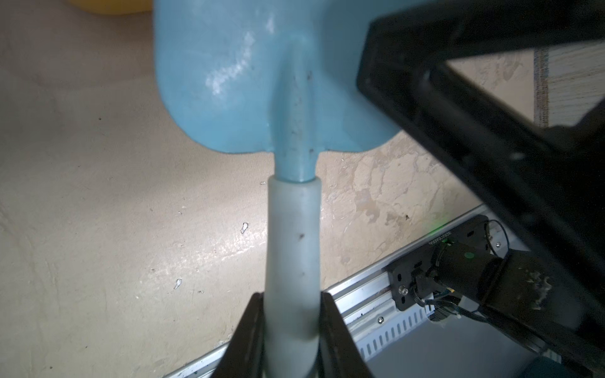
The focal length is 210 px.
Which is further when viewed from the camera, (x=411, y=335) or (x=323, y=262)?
(x=411, y=335)

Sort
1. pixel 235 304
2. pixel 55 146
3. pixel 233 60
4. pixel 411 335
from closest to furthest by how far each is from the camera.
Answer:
pixel 233 60
pixel 55 146
pixel 235 304
pixel 411 335

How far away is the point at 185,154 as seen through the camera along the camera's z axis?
190 mm

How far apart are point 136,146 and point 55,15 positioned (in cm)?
9.8

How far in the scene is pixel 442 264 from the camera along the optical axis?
0.967 ft

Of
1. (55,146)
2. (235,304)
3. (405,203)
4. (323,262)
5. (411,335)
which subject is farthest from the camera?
(411,335)

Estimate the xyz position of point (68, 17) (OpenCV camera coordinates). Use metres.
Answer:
(-0.165, -0.115, 0.155)

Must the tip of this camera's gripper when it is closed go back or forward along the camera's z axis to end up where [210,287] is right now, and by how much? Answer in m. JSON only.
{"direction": "forward", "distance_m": 0.119}

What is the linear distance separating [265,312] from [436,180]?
1.030ft

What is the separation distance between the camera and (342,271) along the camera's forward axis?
26.7 cm

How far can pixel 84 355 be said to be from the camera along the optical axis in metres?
0.187

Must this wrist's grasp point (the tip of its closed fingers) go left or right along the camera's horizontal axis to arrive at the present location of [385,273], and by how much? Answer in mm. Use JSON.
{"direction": "right", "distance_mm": 128}

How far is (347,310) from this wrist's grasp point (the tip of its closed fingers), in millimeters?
223

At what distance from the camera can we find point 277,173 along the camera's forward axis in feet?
0.236

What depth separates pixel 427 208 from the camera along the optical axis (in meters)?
0.301

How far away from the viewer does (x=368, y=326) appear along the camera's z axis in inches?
11.38

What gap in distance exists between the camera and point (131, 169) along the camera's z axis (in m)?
0.179

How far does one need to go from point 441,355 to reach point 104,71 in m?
0.554

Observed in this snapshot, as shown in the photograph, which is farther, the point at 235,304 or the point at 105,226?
the point at 235,304

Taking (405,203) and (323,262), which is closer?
(323,262)

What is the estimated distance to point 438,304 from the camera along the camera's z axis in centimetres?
31.4

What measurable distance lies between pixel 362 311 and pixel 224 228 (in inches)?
8.48

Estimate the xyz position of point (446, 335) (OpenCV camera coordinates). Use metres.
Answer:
(0.253, 0.233, 0.345)

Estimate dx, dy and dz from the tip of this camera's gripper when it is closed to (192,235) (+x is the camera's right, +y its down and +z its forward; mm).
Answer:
(-95, -4, 107)

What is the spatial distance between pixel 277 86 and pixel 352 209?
0.219 metres

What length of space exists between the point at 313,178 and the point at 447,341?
0.444m

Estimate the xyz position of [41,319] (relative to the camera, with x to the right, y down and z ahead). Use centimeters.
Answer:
(-20.6, 10.5, 17.3)
